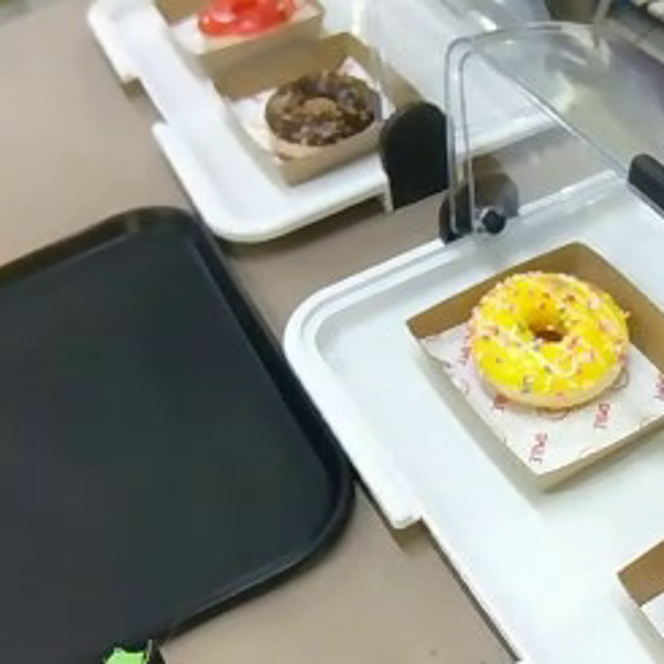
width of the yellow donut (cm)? ~9.0 cm
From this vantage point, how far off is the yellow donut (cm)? ~59.0 cm
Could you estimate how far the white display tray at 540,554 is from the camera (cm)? ~51.1 cm
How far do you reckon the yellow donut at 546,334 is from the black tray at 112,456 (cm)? ~27.9 cm
